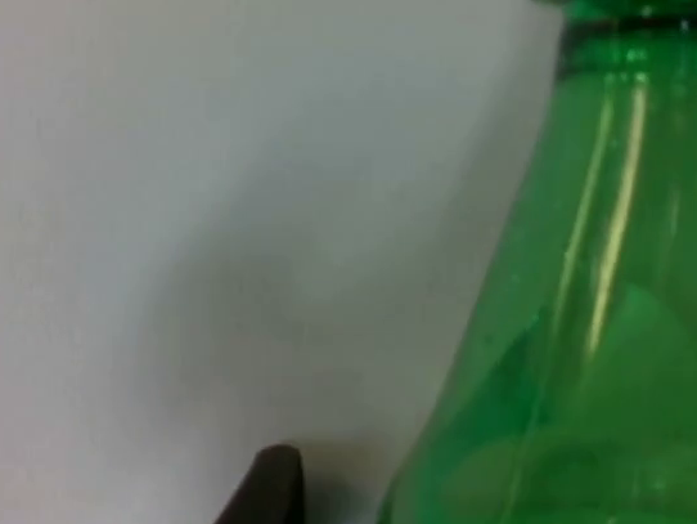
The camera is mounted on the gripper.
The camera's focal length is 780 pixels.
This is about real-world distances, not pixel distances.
- Pixel 198,286 from pixel 549,155, distance?
- About 5.5 cm
- Pixel 157,518: more than 7 cm from the lens or not?
- Yes
- Give me the depth of pixel 549,155.
- About 11.4 cm
- What is the true 3D distance from pixel 529,237 to pixel 270,120?
- About 4.1 cm
- What is the distance between the camera and pixel 310,129?
- About 11.3 cm
- Please tell me the depth of pixel 198,286 as seen from the camera.
- About 11.6 cm
- distance pixel 310,129 and pixel 529,49
- About 3.3 cm
- Where along the depth axis is pixel 270,120, counting from the camera?
- About 11.3 cm
